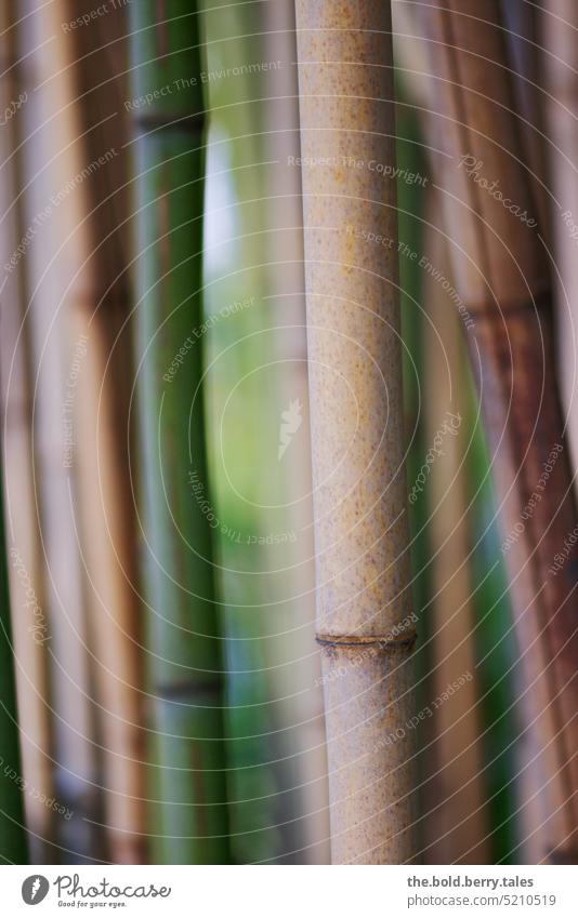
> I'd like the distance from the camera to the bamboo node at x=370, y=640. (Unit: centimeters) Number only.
68.8
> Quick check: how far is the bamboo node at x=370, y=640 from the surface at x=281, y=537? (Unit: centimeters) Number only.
9.0
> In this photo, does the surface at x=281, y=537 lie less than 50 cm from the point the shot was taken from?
no
